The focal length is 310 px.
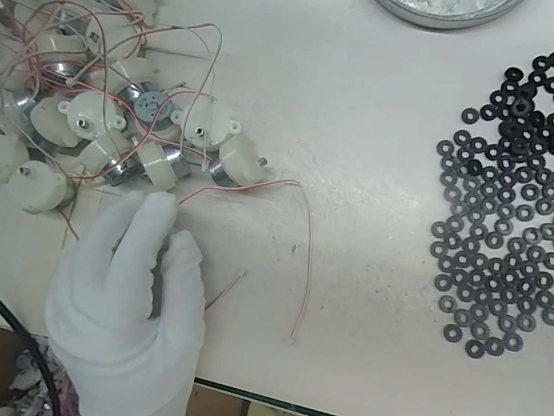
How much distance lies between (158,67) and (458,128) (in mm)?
215

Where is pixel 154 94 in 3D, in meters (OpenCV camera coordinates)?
(-0.080, -0.074, 0.203)

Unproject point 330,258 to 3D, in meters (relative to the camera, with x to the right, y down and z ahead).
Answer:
(0.035, 0.034, 0.208)

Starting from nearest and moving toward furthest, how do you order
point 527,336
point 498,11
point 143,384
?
point 143,384, point 527,336, point 498,11

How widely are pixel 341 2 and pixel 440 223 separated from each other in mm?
167

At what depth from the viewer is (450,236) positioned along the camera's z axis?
7.86 inches

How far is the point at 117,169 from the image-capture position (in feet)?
0.660

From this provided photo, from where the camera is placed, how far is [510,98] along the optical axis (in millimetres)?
202

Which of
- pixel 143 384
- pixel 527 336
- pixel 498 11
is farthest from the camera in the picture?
pixel 498 11

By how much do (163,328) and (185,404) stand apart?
0.053 metres

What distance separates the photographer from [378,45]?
0.215 meters

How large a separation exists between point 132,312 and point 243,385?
8.7 centimetres

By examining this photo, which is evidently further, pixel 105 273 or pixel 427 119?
pixel 427 119

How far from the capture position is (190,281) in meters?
0.188

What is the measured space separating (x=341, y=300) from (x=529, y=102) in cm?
17.6

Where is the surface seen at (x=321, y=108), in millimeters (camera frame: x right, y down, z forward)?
(31, -70, 218)

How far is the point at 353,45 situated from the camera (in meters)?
0.217

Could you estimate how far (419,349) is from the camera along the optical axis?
0.193 m

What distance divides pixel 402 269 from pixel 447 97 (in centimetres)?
11.7

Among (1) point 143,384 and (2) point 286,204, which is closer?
(1) point 143,384

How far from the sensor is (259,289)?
20.9 centimetres

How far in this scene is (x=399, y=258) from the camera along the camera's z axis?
20.3cm

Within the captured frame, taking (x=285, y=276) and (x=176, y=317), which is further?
(x=285, y=276)
